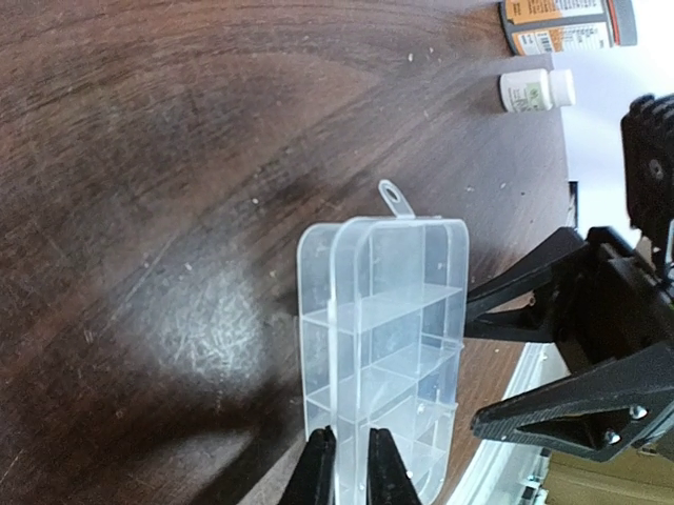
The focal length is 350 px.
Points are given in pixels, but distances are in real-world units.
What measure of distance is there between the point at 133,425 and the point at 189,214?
4.8cm

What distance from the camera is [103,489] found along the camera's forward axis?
5.5cm

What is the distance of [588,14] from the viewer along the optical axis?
0.17 meters

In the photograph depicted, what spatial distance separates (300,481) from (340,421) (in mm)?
22

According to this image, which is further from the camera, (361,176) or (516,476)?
(516,476)

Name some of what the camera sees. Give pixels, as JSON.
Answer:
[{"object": "organizer", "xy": [379, 327]}]

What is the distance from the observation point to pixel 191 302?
0.07m

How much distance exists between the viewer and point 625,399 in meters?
0.09

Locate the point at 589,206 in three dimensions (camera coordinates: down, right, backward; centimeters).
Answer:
(-10.7, 45.9, -55.7)

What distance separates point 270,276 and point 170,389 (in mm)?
37

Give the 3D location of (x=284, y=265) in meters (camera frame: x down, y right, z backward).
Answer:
(0.001, -0.016, -0.090)

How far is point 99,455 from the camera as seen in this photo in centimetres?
5.5

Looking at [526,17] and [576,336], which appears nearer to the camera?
[576,336]

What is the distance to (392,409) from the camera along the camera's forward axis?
0.12 metres

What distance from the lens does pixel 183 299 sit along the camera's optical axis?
70 millimetres

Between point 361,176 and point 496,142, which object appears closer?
point 361,176

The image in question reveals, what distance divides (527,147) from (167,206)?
0.956 ft

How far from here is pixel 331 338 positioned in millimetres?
86
